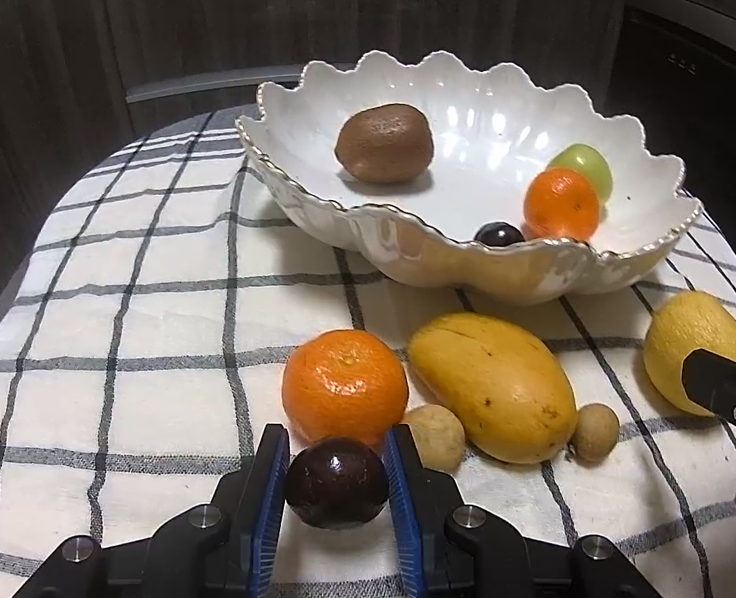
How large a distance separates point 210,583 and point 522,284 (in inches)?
5.85

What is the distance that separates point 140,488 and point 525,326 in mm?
191

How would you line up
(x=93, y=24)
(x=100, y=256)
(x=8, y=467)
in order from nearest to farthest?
(x=8, y=467)
(x=100, y=256)
(x=93, y=24)

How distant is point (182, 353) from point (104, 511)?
0.269 ft

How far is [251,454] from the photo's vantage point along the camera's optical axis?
0.495 feet

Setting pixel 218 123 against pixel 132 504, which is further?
pixel 218 123

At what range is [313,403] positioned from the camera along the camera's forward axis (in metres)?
0.14

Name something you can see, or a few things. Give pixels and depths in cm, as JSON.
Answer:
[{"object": "dark purple plum", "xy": [338, 484], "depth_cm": 9.6}, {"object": "mango", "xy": [493, 386], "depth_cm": 14.2}]

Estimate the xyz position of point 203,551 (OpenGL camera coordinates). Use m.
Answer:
(-0.028, -0.044, -0.061)

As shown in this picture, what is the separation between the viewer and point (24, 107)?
64.2 centimetres

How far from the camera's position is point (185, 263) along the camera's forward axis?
0.23 meters

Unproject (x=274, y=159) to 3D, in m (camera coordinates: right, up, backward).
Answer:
(-0.052, 0.080, -0.232)

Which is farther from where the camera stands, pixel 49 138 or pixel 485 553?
pixel 49 138

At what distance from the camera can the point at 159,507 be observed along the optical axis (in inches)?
5.13

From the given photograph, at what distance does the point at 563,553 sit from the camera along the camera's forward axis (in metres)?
0.07

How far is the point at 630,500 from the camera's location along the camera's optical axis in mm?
138

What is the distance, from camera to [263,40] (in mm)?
669

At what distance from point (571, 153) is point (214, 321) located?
236 millimetres
